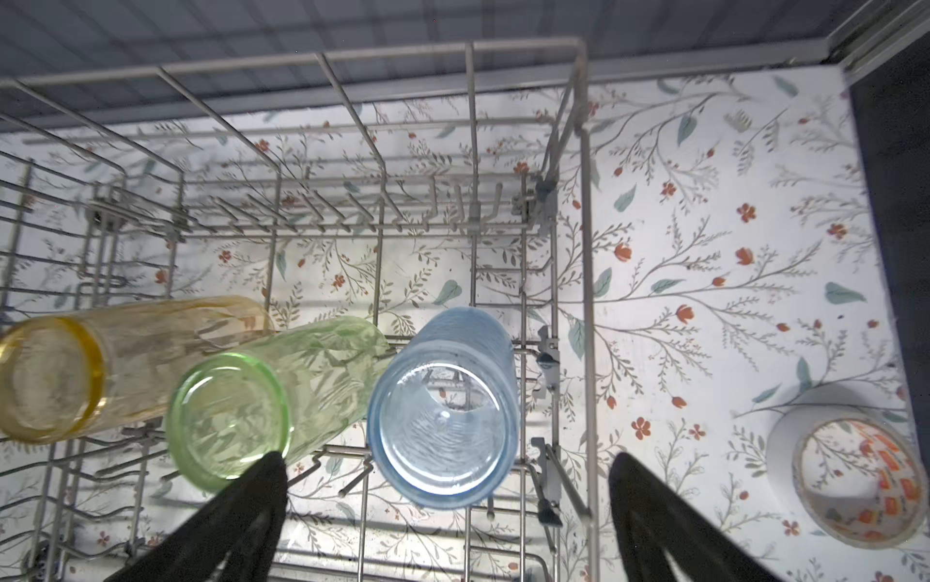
[request] If the aim is to nudge the tape roll at (818, 479) so it ends up further from the blue tumbler at (443, 409), should the gripper contact the tape roll at (818, 479) on its right or left side from the camera's perspective?
A. left
B. right
[reply] A
[request] For a vector drawn from the tape roll at (818, 479) to the blue tumbler at (443, 409) in image coordinates, does its horizontal component point left or right?
A. right
B. left
[reply] B
[request] If a photographer sorted just the blue tumbler at (443, 409) and the tape roll at (818, 479) into near and far layers, would the blue tumbler at (443, 409) go in the background or the foreground?
A. the foreground
B. the background
[reply] A
